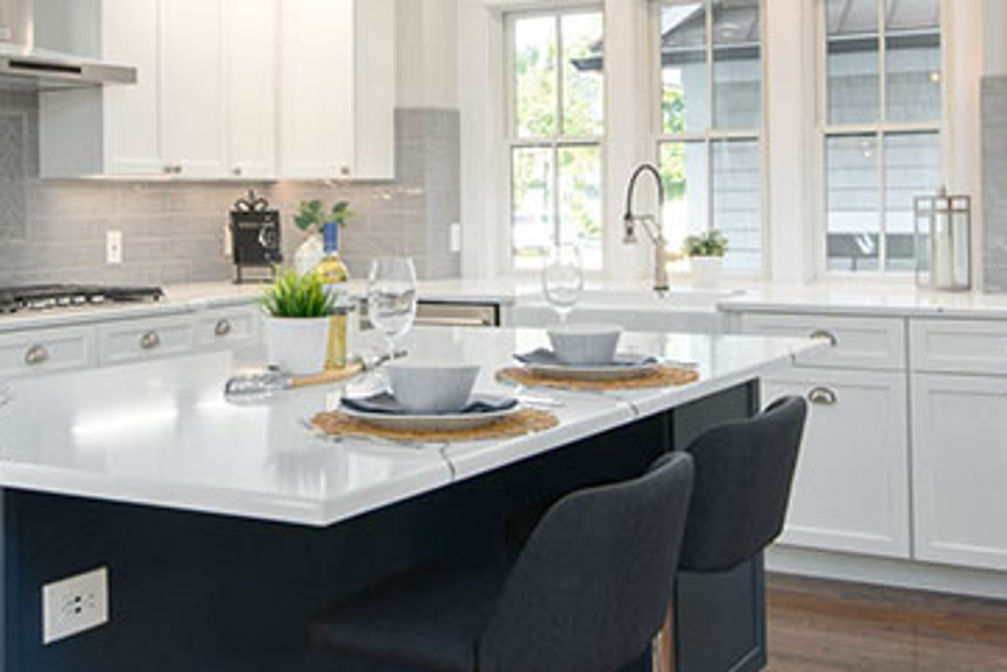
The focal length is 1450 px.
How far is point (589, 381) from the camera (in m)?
2.68
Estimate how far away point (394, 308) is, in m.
2.52
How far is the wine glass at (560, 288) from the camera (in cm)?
305.3
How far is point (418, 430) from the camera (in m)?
2.08
